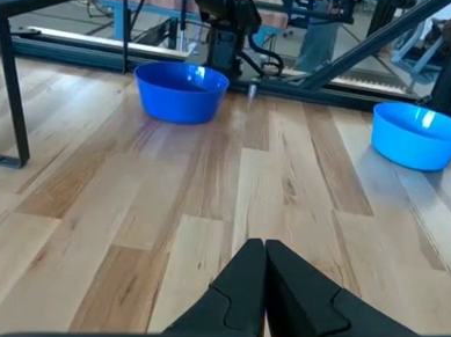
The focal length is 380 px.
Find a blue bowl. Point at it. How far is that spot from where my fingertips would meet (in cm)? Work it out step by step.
Where the fingertips would meet: pixel (269, 260), depth ≈ 11.0 cm
Blue bowl: pixel (179, 94), depth ≈ 43.8 cm
Ahead = object depth - fingertip depth = 43.8 - 11.0 = 32.8 cm
Right of the fingertips ≈ -7.5 cm
Down from the fingertips ≈ -13.6 cm
Straight-line distance = sqrt(ahead^2 + right^2 + down^2) = sqrt(32.8^2 + (-7.5)^2 + (-13.6)^2) = 36.3 cm
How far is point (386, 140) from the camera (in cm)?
45.5
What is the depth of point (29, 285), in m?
0.23
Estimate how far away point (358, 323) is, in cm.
6.1
